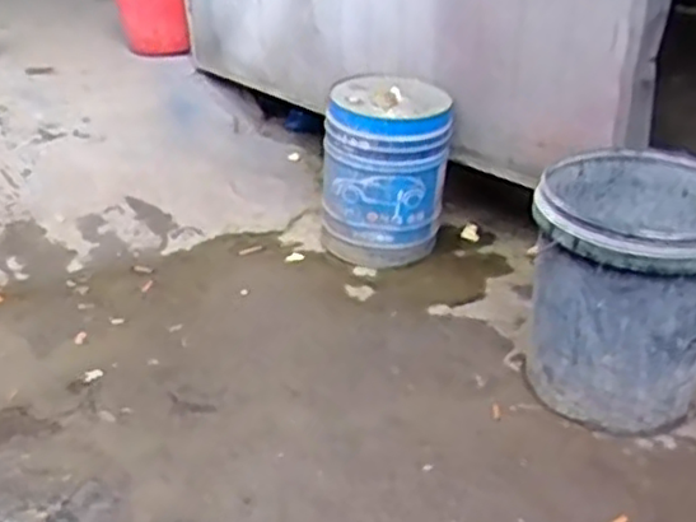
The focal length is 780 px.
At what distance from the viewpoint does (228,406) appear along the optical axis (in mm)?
1318

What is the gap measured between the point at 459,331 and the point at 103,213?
3.115 ft

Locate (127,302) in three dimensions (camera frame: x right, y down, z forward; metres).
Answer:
(-0.465, 0.087, 1.642)

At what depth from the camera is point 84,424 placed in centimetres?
129.2

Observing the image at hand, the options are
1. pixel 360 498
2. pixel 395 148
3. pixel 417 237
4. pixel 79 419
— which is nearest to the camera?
pixel 360 498

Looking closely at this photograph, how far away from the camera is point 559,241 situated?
3.770 feet

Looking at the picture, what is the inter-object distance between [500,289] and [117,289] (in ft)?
2.702

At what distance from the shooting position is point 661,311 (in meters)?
1.132

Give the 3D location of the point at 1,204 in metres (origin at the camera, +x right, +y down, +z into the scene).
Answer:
(-0.865, -0.142, 1.934)

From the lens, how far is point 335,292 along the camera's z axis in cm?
166.8

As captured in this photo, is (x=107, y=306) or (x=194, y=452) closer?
(x=194, y=452)

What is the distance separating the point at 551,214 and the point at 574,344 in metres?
0.211

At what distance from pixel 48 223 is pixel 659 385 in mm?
1410

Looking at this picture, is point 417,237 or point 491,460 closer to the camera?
point 491,460

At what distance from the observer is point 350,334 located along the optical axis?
153.8 centimetres

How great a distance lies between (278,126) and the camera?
2.464 metres

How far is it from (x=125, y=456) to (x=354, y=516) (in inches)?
15.16

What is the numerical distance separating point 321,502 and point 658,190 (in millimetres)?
773

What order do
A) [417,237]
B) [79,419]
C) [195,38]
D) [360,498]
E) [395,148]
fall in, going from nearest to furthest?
1. [360,498]
2. [79,419]
3. [395,148]
4. [417,237]
5. [195,38]

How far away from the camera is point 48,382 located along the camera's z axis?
1.401 meters

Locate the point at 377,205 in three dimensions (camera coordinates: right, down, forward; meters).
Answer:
(0.062, -0.118, 1.665)

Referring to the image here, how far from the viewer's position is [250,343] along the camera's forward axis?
1505 mm

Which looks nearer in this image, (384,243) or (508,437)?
(508,437)
